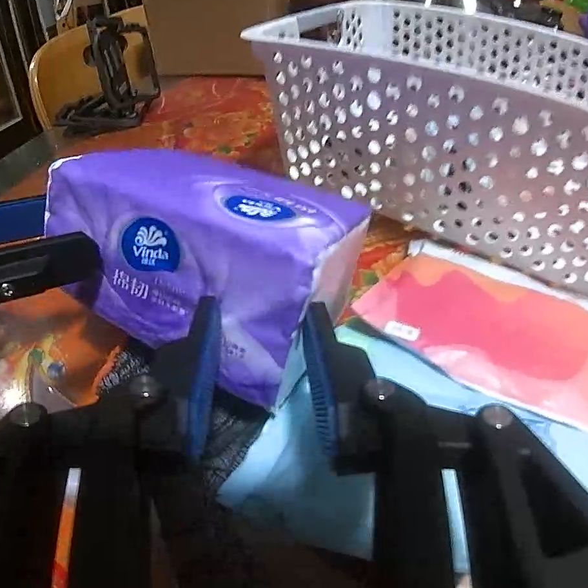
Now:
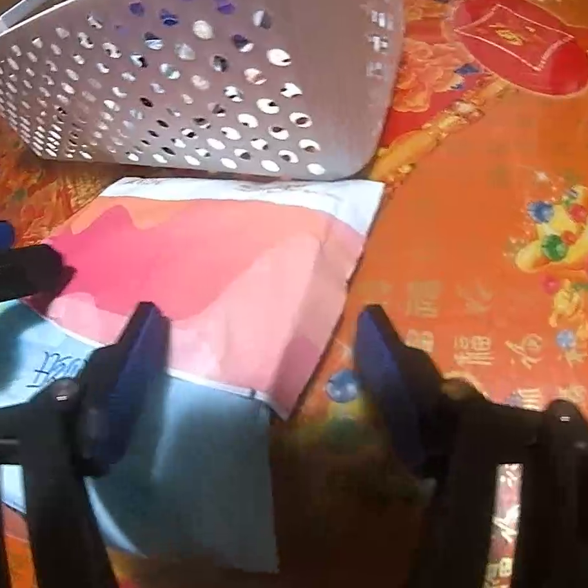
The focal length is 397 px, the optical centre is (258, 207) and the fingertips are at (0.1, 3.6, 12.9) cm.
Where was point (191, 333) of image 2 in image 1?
[569, 393]
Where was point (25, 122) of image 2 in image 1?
[305, 137]
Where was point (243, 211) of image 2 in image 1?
[565, 308]
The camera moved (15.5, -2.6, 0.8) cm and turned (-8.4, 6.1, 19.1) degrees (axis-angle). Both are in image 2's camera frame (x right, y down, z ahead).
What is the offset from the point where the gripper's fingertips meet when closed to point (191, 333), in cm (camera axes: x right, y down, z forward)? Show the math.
In image 1: (569, 393)
Lens distortion: too large to triangulate
Depth ≈ 12.1 cm
Right of the camera ≈ -2.1 cm
Down from the camera ≈ 4.0 cm
From the fingertips = (right, down, depth) - fingertips = (-2.1, 4.0, 12.1) - (0.1, 3.6, 12.9) = (-2.2, 0.4, -0.8) cm
Would the fingertips close on that exact spot? maybe
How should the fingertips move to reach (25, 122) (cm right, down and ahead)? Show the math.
In image 1: (305, 137)
Lens distortion: too large to triangulate
Depth ≈ 23.6 cm
Right of the camera ≈ -16.1 cm
Down from the camera ≈ -5.9 cm
From the fingertips = (right, down, depth) - fingertips = (-16.1, -5.9, 23.6) - (0.1, 3.6, 12.9) = (-16.2, -9.5, 10.7) cm
Would the fingertips close on that exact spot? no
